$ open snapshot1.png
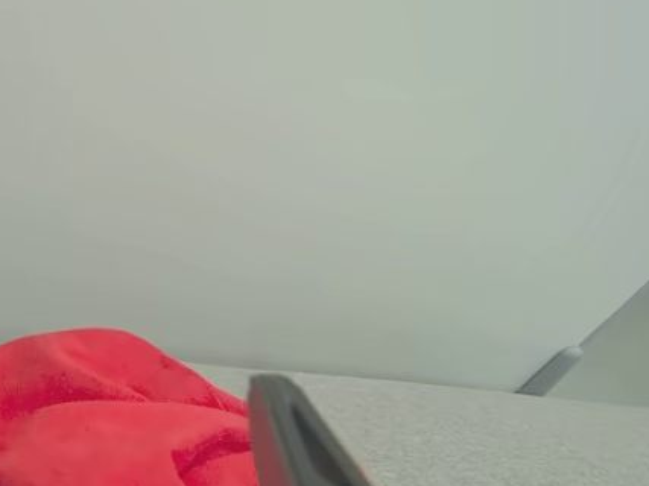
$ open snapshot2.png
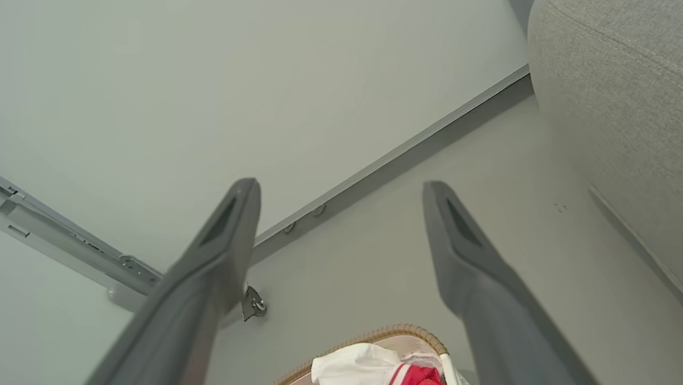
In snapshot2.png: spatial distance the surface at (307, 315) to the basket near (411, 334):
15 inches
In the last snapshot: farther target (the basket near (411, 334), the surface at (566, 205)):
the surface at (566, 205)
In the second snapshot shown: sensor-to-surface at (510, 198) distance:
27 inches
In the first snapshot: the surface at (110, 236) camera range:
26 inches
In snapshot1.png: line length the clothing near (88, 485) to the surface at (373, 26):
22 inches
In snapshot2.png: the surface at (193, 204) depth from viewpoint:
34 inches
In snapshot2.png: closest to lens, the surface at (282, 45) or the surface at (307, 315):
the surface at (282, 45)
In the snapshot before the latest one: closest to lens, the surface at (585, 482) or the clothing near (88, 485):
the clothing near (88, 485)
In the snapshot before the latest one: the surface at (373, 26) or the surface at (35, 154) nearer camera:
the surface at (35, 154)
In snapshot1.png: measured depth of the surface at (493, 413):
24 inches
